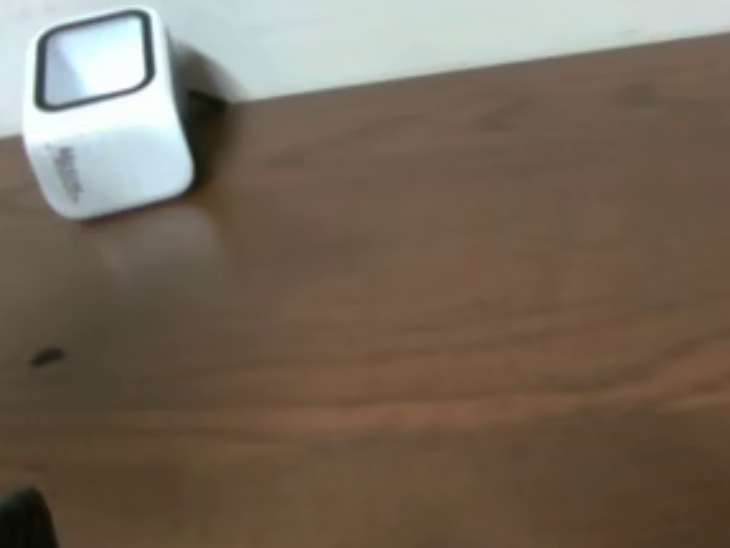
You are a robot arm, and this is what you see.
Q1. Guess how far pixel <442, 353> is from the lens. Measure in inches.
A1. 13.6in or so.

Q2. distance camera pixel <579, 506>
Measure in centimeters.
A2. Close to 27.0cm.

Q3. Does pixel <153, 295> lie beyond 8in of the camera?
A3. yep

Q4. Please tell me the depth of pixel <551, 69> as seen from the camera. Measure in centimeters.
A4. Estimated at 55.1cm.

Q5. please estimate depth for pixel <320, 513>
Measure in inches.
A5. Roughly 11.6in from the viewpoint.

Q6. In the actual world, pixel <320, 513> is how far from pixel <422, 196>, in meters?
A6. Just about 0.209m.

